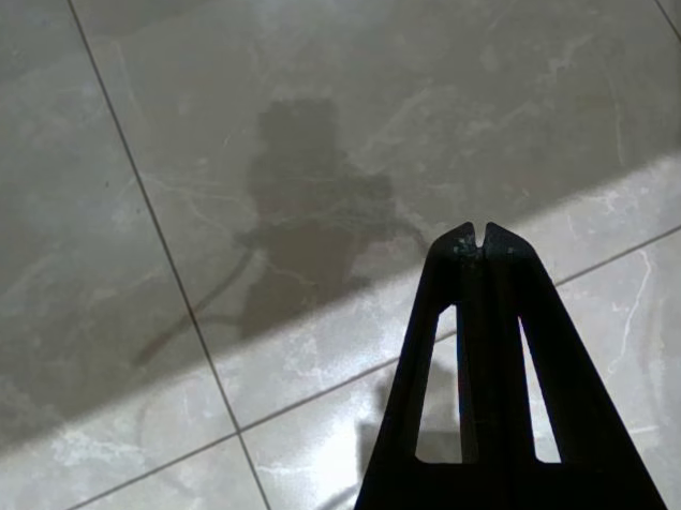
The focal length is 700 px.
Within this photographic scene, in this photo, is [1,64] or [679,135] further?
[1,64]

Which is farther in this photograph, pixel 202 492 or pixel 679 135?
pixel 679 135

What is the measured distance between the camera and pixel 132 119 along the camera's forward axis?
2.641ft

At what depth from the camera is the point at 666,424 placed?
0.65m

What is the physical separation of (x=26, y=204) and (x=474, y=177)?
1.560ft

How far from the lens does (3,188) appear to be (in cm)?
79.4

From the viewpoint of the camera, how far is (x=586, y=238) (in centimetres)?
71.6

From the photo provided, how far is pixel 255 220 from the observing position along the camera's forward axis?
756 mm

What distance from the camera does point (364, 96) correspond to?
78.9 centimetres

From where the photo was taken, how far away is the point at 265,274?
29.02 inches

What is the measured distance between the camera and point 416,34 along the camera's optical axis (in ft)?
2.65

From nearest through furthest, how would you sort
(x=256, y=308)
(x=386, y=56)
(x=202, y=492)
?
(x=202, y=492)
(x=256, y=308)
(x=386, y=56)

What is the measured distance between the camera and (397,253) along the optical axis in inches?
28.76

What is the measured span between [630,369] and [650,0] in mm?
435

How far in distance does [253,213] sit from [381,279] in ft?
0.50

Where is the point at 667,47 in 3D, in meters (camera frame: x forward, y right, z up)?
(0.773, 0.372, 0.237)

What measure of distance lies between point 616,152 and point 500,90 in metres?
0.14

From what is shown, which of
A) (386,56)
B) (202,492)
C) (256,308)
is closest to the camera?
(202,492)

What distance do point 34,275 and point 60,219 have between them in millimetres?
65

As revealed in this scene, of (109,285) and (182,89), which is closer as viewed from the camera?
(109,285)

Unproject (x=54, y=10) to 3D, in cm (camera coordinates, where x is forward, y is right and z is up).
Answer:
(85.8, -32.5, 28.0)

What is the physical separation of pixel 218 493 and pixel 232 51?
47.8 cm

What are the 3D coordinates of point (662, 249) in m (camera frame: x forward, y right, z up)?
(0.704, 0.336, 0.006)
